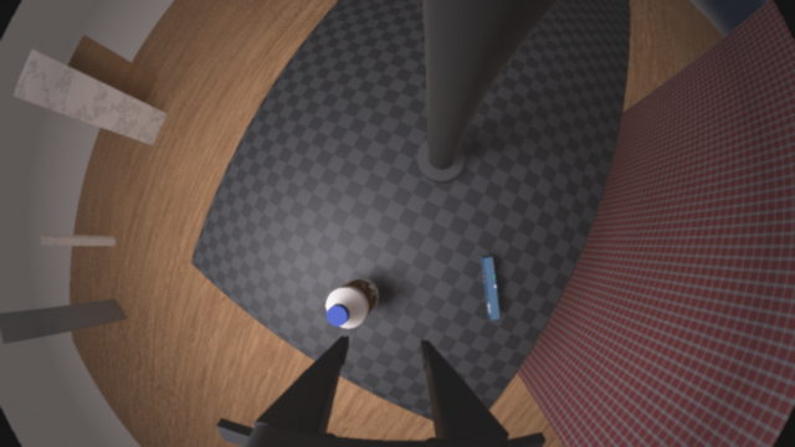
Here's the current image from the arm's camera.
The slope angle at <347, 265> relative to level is 0°.
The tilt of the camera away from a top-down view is 7°.
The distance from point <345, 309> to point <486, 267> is 23.7 cm.
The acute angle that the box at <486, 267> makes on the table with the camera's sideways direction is 81°.
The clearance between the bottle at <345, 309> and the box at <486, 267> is 19.3 cm.
